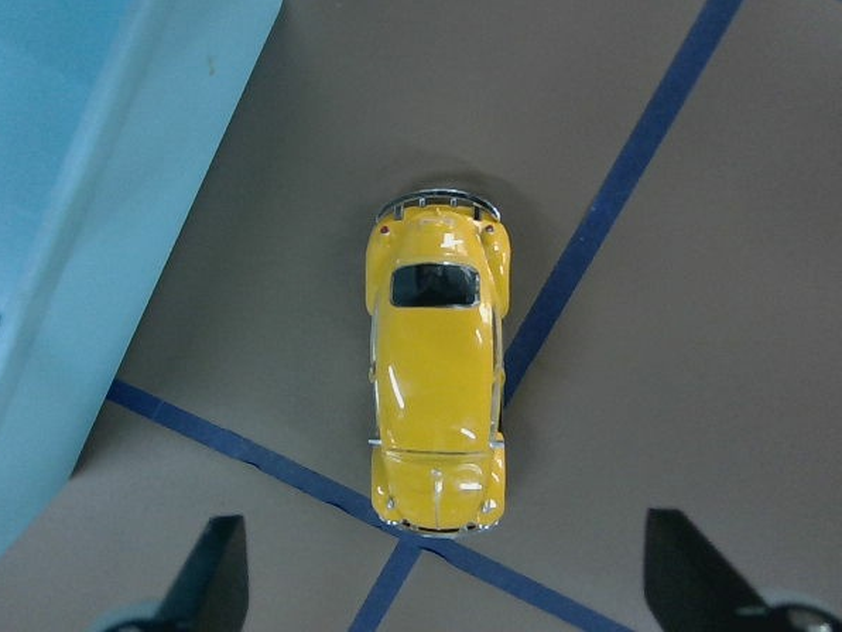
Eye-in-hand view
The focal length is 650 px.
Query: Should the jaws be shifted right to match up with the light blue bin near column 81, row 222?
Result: no
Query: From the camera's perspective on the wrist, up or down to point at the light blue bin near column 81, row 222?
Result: up
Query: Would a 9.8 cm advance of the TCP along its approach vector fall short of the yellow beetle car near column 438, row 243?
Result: no
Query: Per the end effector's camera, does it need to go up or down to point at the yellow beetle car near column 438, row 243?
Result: up
